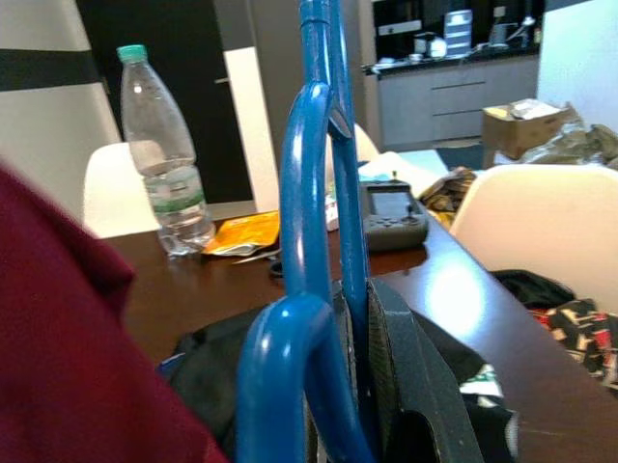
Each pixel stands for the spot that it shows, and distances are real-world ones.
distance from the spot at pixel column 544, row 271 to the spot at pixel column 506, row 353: 16 inches
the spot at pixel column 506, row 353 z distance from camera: 13 inches
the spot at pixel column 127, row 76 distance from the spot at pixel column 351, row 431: 22 inches
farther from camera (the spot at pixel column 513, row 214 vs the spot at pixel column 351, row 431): The spot at pixel column 513, row 214
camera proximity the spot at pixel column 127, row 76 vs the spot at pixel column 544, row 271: The spot at pixel column 127, row 76
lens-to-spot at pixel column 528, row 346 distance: 13 inches
